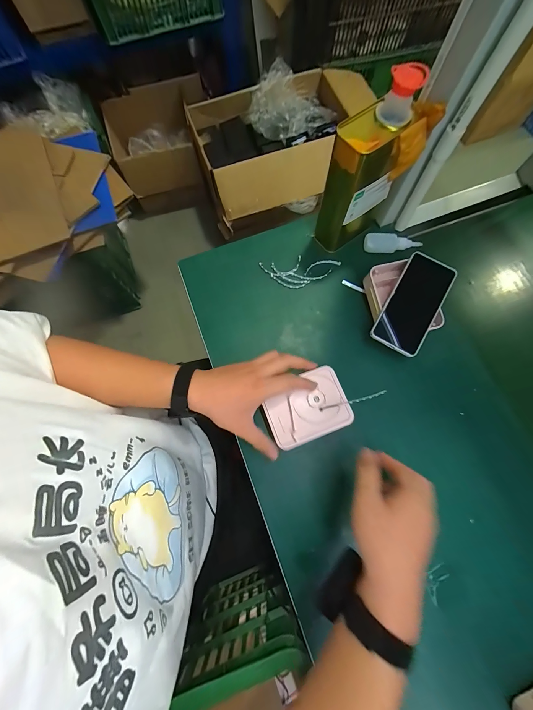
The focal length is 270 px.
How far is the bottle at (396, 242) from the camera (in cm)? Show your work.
Opposite edges: (363, 242), (422, 244)
True size ≈ 11.4 cm
Size in the image = √((422 − 363)² + (244 − 242)²) = 59 px
Depth = focal length × true size ÷ size in the image = 270 × 11.4 ÷ 59 = 52.2 cm
